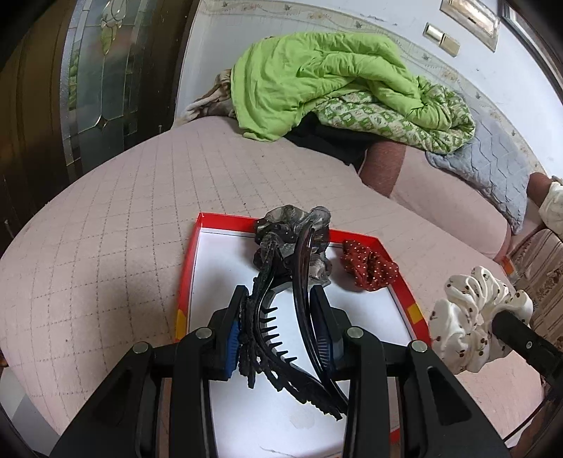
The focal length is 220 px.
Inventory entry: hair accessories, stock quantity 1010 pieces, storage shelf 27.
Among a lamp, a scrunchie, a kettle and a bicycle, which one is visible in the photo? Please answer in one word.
Scrunchie
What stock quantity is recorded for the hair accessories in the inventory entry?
The recorded stock quantity is 1010 pieces.
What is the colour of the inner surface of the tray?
White
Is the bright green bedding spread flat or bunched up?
Bunched up
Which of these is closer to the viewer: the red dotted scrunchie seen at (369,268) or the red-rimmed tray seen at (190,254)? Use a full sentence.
Out of the red dotted scrunchie seen at (369,268) and the red-rimmed tray seen at (190,254), closest to the camera is the red-rimmed tray.
